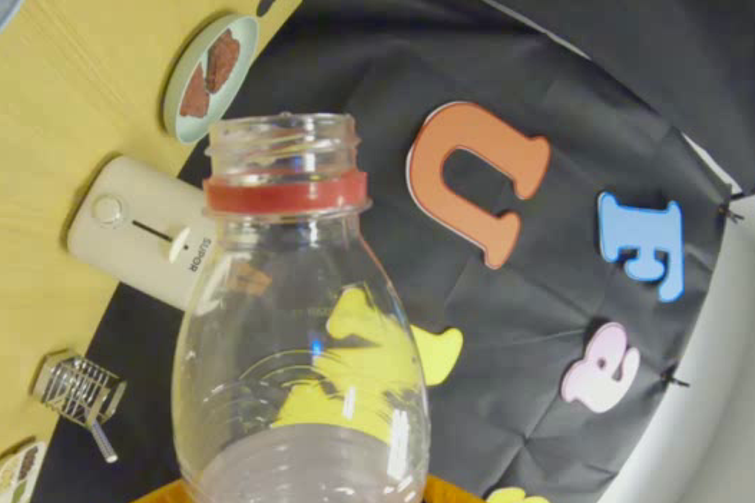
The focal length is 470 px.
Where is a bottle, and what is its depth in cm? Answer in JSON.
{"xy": [298, 370], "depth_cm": 8.7}
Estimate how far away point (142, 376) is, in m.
0.790
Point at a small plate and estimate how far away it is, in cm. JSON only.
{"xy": [189, 122], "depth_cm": 61.0}
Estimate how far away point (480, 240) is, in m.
0.917
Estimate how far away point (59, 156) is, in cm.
38.4
